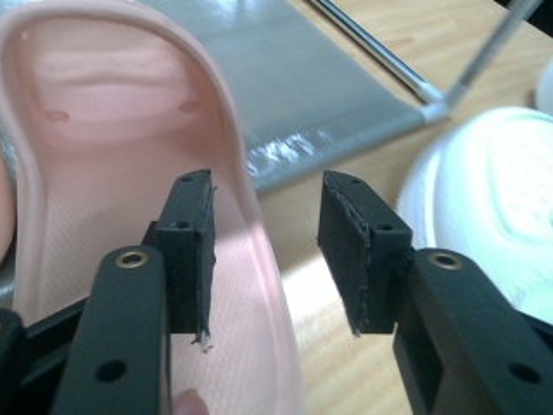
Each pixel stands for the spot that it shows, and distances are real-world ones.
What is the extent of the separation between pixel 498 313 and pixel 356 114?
0.204 m

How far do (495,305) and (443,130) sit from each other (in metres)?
0.227

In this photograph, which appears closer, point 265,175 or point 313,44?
point 265,175

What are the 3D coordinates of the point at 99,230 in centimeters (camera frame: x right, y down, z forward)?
(-6.6, 0.9, 13.5)

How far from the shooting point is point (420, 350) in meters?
0.075

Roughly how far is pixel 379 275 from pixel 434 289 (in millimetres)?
16

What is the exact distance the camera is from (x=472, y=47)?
345mm

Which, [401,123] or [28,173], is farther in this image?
[401,123]

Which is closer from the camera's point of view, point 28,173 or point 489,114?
point 28,173

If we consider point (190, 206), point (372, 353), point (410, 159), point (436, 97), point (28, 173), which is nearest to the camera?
point (190, 206)

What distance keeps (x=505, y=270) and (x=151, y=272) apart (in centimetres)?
13.0

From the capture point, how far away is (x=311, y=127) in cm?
23.6

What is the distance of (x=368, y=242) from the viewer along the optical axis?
81 mm

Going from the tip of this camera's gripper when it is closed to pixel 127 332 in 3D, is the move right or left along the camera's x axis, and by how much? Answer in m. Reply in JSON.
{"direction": "left", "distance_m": 0.018}

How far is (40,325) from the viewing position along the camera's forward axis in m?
0.065

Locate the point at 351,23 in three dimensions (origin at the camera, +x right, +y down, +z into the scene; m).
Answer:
(0.060, -0.149, 0.308)

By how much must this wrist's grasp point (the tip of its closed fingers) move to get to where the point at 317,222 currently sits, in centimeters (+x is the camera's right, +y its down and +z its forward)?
(2.6, 1.2, 9.2)

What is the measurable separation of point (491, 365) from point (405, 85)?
0.881 ft

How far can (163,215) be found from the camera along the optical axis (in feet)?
0.275

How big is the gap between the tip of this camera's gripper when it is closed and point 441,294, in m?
0.056

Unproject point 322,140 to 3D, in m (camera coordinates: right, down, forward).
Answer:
(0.027, -0.040, 0.230)

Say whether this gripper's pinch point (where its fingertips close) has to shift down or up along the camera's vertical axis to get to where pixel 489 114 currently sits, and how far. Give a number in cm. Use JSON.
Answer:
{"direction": "up", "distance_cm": 4.1}

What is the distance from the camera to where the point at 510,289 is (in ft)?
0.460

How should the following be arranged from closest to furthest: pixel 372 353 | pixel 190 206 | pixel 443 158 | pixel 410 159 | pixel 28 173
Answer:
pixel 190 206 < pixel 28 173 < pixel 372 353 < pixel 443 158 < pixel 410 159

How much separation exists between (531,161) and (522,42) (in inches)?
10.66

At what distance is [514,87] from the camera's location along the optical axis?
1.052 feet

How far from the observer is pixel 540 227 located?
146mm
